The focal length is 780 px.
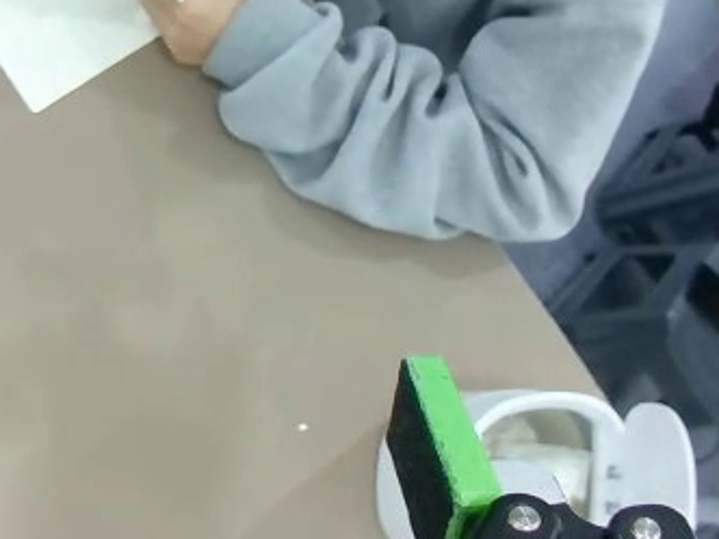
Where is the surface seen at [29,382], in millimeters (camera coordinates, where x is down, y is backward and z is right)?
(81, -505, -224)

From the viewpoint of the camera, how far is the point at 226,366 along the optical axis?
1.803 ft

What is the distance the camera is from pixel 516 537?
0.10 meters

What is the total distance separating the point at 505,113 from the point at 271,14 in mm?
176

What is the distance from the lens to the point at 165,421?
532 millimetres

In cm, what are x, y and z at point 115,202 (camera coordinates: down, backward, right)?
(-4.7, -53.9, -17.2)

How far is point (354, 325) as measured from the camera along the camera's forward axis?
1.911 ft

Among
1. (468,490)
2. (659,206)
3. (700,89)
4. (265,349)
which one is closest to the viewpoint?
(468,490)

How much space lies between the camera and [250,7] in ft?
1.63

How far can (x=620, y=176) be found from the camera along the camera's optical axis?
176.0cm

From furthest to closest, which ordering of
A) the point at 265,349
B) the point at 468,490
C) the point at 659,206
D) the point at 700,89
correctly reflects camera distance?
the point at 700,89, the point at 659,206, the point at 265,349, the point at 468,490

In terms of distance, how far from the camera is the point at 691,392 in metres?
1.28

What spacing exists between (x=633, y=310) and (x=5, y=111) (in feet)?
3.72

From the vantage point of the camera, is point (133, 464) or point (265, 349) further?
point (265, 349)

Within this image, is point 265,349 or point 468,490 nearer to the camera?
point 468,490

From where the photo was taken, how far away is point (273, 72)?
0.51 meters

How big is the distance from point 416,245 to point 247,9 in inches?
8.69

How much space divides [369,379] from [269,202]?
0.494ft

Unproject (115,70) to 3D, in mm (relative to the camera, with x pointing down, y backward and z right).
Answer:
(-147, -549, -179)

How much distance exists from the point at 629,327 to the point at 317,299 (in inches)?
36.54

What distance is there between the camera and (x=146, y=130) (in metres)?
0.55

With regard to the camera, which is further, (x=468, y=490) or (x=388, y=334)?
(x=388, y=334)

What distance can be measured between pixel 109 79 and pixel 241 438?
280mm
